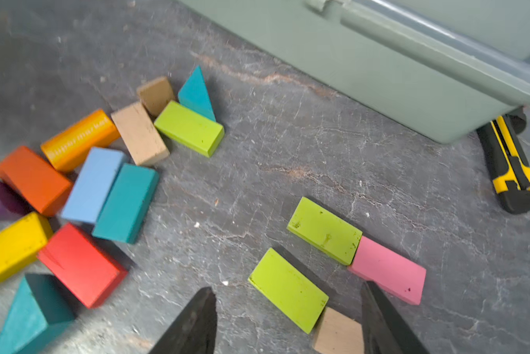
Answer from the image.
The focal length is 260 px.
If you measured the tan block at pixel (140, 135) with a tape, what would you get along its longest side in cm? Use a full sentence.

Measured along its longest side, the tan block at pixel (140, 135) is about 6.3 cm.

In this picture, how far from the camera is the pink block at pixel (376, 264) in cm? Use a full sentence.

The depth of the pink block at pixel (376, 264) is 22.3 cm.

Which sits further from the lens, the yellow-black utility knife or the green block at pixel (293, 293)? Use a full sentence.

As for the green block at pixel (293, 293) and the yellow-black utility knife, the farther away is the yellow-black utility knife.

